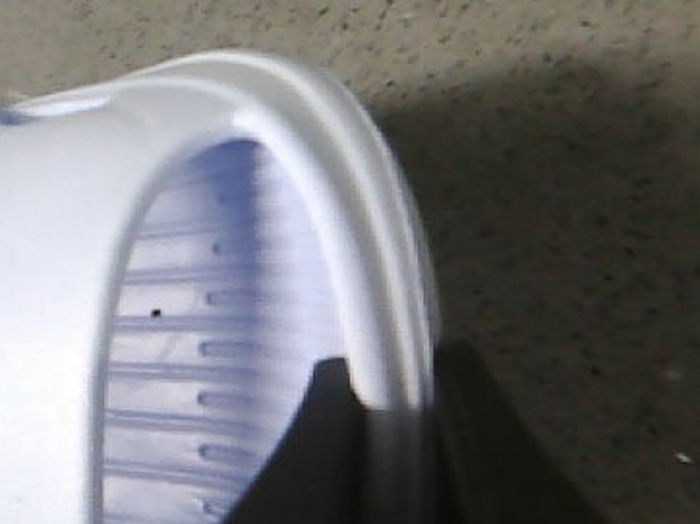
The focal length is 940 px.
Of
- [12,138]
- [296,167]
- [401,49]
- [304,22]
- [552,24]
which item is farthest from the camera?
[304,22]

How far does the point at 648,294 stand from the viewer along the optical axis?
0.21m

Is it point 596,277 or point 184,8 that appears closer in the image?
point 596,277

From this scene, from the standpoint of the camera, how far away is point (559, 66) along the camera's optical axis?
23.5 centimetres

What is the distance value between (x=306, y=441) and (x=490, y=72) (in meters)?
0.18

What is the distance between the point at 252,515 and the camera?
0.08m

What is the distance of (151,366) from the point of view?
6.20 inches

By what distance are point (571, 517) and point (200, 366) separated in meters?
0.09

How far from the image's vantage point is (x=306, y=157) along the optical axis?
11.7cm

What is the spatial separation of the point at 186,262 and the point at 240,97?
34mm

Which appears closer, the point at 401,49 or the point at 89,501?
the point at 89,501

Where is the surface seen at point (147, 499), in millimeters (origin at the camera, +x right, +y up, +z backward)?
(-31, -37, -155)

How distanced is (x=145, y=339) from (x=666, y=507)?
111 millimetres

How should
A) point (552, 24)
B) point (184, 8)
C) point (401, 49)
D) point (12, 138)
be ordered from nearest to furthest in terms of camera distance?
point (12, 138) → point (552, 24) → point (401, 49) → point (184, 8)

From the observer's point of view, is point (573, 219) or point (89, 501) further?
point (573, 219)

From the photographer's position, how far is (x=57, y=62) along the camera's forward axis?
0.44 meters

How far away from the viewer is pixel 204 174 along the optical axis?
14.5cm

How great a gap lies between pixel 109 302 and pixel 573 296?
127mm

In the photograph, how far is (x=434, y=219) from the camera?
256 millimetres

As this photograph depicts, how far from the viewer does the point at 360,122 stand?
12.6 cm

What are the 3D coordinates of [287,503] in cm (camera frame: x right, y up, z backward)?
(-0.5, -2.0, -8.3)

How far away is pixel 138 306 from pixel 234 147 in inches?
1.39

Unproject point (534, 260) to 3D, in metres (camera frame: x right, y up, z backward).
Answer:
(0.045, 0.000, -0.230)
